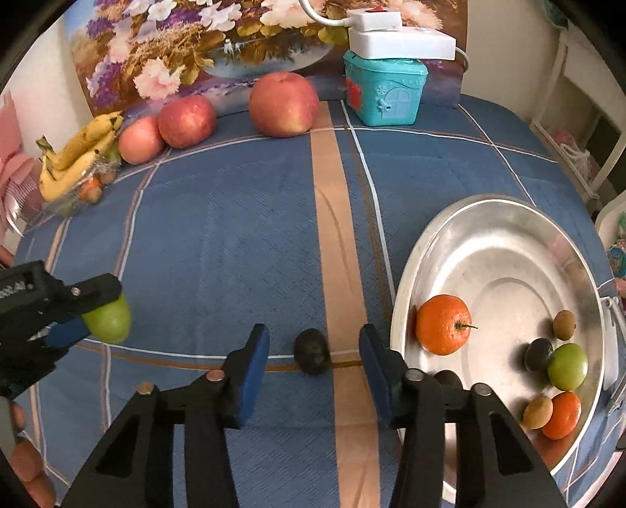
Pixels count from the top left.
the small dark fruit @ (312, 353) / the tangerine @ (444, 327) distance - 75 mm
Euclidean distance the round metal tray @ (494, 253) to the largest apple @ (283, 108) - 233 mm
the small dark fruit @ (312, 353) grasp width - 20 mm
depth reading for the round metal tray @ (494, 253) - 157 mm
